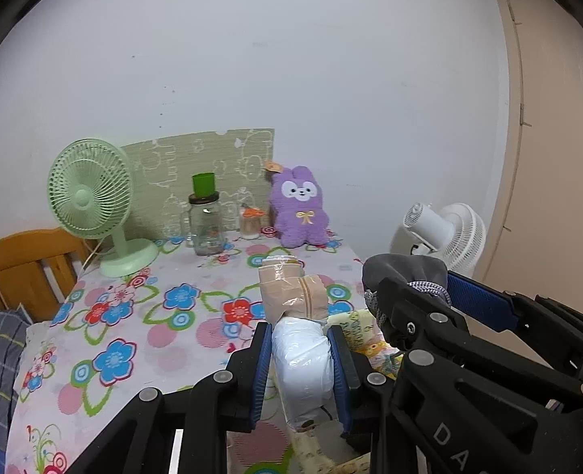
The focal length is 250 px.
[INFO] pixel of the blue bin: Not in frame
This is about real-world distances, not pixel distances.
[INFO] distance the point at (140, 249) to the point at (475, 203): 128.1 cm
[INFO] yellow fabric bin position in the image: (351, 468)
